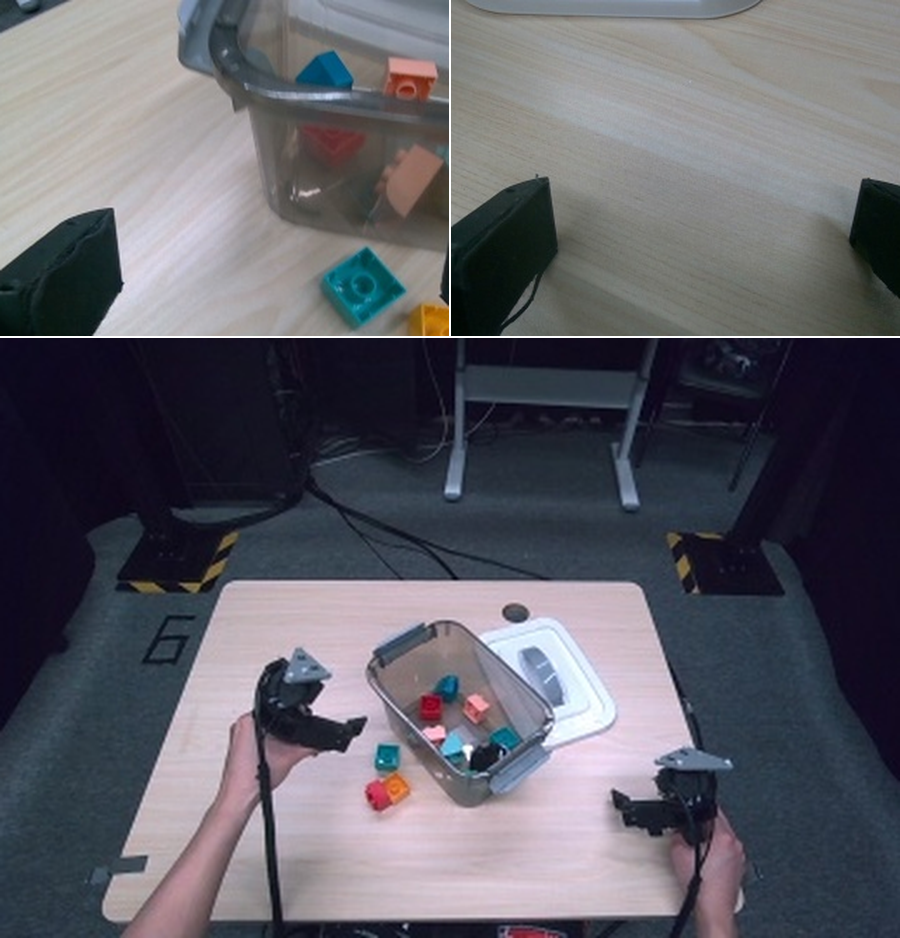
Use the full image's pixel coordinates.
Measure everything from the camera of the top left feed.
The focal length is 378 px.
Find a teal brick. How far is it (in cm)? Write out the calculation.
Position in the image: (362, 286)
Endpoints: (333, 307), (387, 266)
Apparent span = √((387 - 333)² + (307 - 266)²) = 68 px
Physical span ≈ 3.7 cm
Distance = focal length × physical span / apparent span = 378 × 3.7 / 68 = 20.6 cm
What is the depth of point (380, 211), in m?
0.204
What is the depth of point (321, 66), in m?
0.258
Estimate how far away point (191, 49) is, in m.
0.162
